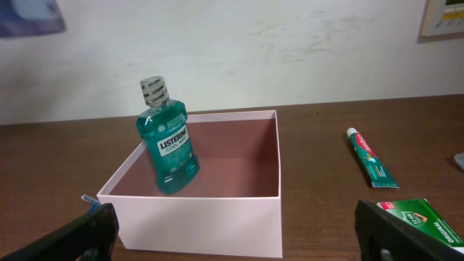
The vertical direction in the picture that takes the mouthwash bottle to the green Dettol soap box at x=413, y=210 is down.
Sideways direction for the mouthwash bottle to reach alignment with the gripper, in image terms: right.
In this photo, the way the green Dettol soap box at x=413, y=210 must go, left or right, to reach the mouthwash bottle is left.
